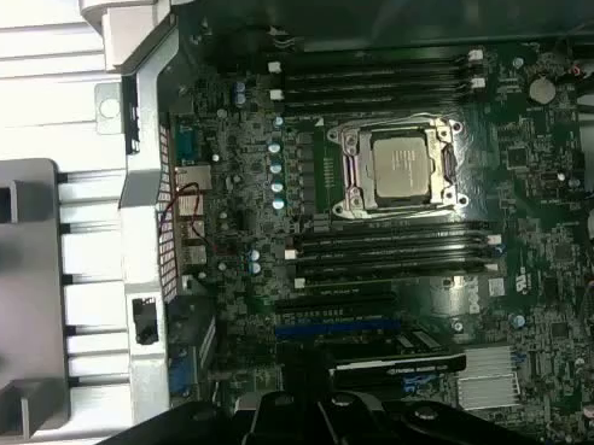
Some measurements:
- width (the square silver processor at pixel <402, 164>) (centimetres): 4.1
